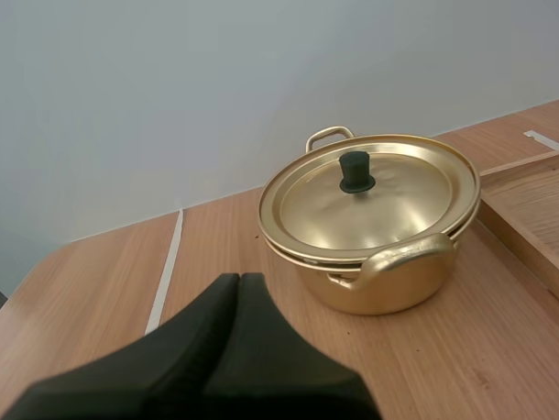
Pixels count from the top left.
Say which is nearer to the lens: pixel (47, 224) or pixel (318, 58). -> pixel (318, 58)
is pixel (396, 140) closer than 7.2 inches to the camera
(yes/no) -> No
What distance is pixel (164, 308) from the camera at (inches)? Just the number. -> 13.7
Estimate, in the real 3D scene, the distance from pixel (318, 58) to pixel (47, 224). Answer in inches. Just the number. -> 17.2
